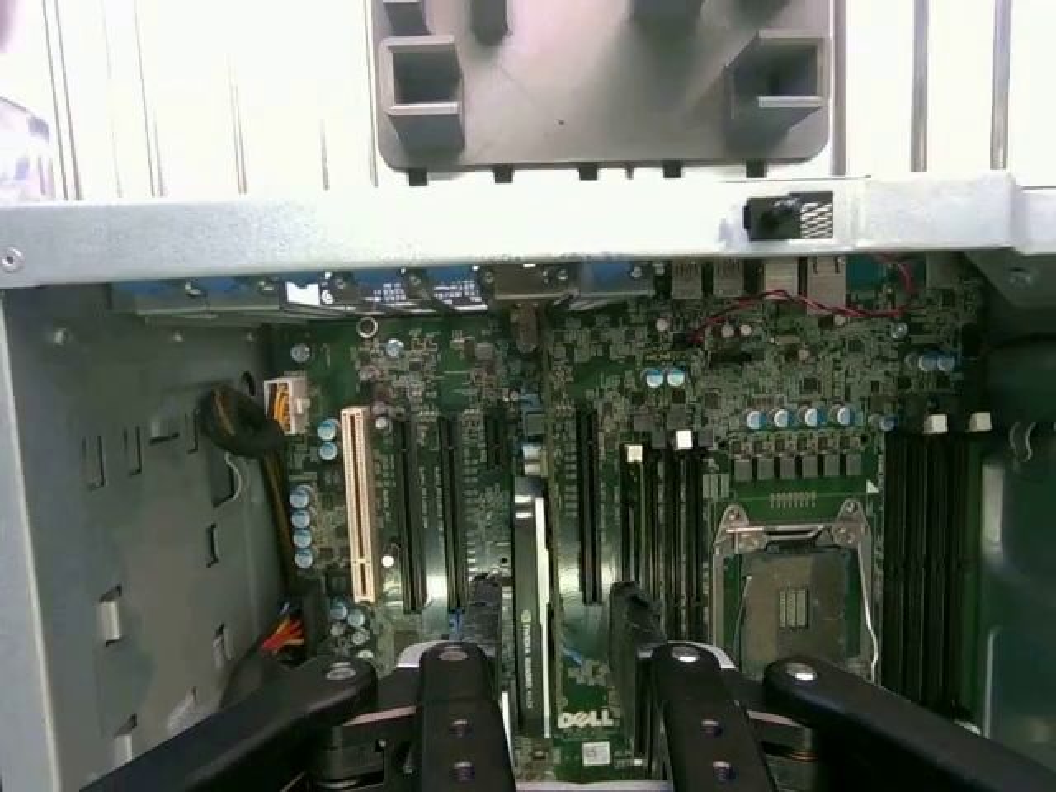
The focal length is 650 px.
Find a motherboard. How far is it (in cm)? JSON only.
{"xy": [500, 462], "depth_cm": 29.3}
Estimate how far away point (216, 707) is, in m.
0.23
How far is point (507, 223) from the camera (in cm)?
13.9
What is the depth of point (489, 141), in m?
0.30
